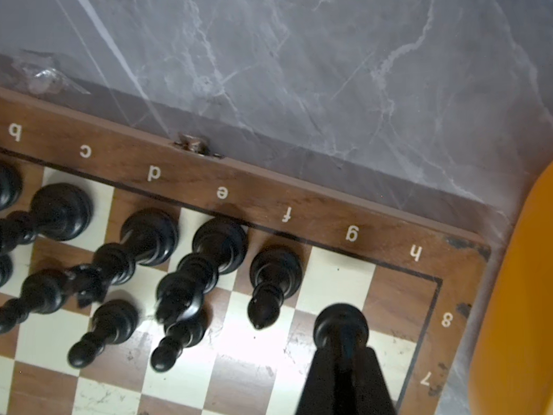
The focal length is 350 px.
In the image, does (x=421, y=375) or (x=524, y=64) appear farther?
(x=421, y=375)

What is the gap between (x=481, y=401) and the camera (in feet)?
0.424

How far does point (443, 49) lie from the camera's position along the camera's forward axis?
0.124m

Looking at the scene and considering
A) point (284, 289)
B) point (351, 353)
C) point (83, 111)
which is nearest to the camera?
point (351, 353)

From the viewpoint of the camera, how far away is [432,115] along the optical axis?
13.2 cm

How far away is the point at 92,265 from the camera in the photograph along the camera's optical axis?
112 mm

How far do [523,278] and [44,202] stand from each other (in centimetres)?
16.7

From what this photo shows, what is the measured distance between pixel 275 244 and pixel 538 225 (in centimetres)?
9.6

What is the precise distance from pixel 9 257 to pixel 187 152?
0.259 ft

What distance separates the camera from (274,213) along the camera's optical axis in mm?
138

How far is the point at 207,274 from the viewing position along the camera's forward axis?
0.116 metres

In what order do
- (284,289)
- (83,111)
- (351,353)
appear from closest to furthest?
(351,353) < (284,289) < (83,111)

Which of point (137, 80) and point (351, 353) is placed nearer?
point (351, 353)

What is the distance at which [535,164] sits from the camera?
129mm

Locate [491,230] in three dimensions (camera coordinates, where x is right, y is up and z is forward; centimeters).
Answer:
(9.2, -1.0, 14.0)

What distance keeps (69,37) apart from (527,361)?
0.193m

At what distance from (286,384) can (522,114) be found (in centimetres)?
14.2

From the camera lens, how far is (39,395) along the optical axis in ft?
0.573

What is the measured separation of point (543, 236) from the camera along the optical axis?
10.6 cm

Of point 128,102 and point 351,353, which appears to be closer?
point 351,353

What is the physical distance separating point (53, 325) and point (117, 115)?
8.2 centimetres

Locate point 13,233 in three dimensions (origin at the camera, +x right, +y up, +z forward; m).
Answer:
(-0.076, -0.006, 0.124)

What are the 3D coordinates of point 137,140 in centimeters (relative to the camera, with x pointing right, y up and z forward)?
(-4.9, 2.4, 14.0)
